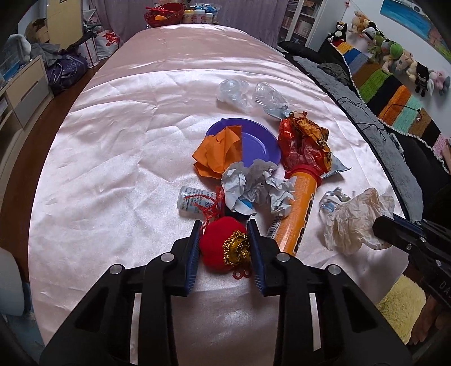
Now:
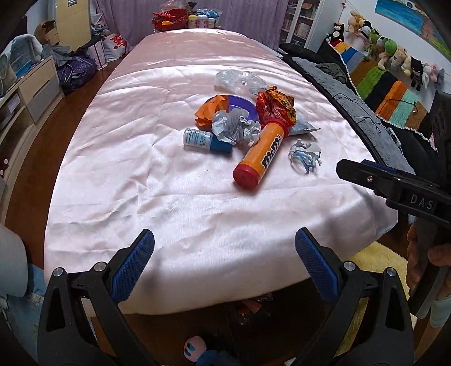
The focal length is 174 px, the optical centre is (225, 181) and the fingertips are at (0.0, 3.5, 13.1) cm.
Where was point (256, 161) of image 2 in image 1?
[289, 248]
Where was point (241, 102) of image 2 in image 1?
[256, 129]
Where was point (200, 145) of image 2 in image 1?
[204, 214]
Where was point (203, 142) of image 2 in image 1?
[208, 212]
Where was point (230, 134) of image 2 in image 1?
[246, 191]
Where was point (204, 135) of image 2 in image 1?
[209, 202]
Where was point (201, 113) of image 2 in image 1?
[202, 155]
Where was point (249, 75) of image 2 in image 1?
[265, 90]
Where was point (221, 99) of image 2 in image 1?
[235, 138]
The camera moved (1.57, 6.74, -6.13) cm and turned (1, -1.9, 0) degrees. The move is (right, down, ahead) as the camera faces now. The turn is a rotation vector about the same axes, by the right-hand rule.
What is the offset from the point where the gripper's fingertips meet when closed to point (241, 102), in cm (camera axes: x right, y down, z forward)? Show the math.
In image 1: (256, 129)
Lens distortion: too large to triangulate
Depth by eye: about 25.1 cm
Right of the camera: about 2.5 cm
Down from the camera: about -12.4 cm
Offset = (right, down, depth) - fingertips = (2.5, -12.4, 25.1) - (0.0, 3.5, 13.1) = (2.5, -15.9, 12.0) cm
Would the fingertips close on that exact spot? no
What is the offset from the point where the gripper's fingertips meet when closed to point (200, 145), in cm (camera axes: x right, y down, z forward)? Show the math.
In image 1: (204, 214)
Lens distortion: small
Corrected for the turn = (204, 214) rotated by (-1, 1.9, 0) degrees = (210, 217)
Shift in y = 217 - 145 = 72 px
Pixels from centre = 217 - 181 = 36 px
Depth = (focal length * move down - pixels from centre * move ahead) / shift = (174 * 6.74 - 36 * (-6.13)) / 72 = (1172.76 - (-220.68)) / 72 = 1393.44 / 72 = 19.4 cm
Right of the camera: about -2.9 cm
Down from the camera: about -4.1 cm
Offset = (right, down, depth) - fingertips = (-2.9, -4.1, 19.4) - (0.0, 3.5, 13.1) = (-2.9, -7.6, 6.3) cm
Would the fingertips close on that exact spot? no
